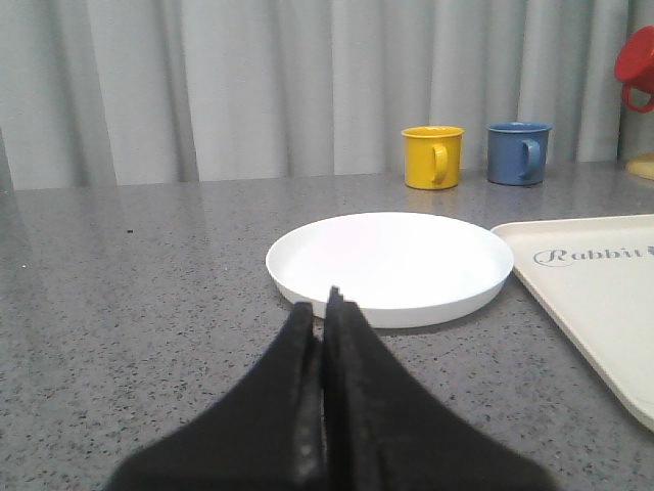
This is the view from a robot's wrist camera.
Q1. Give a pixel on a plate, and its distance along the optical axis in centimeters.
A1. 389,260, 42.0 cm

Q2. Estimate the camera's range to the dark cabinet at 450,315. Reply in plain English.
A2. I can't tell, because I don't see any dark cabinet.

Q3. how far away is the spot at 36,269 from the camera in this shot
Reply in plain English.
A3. Seen from the camera, the spot at 36,269 lies at a depth of 44.7 cm.

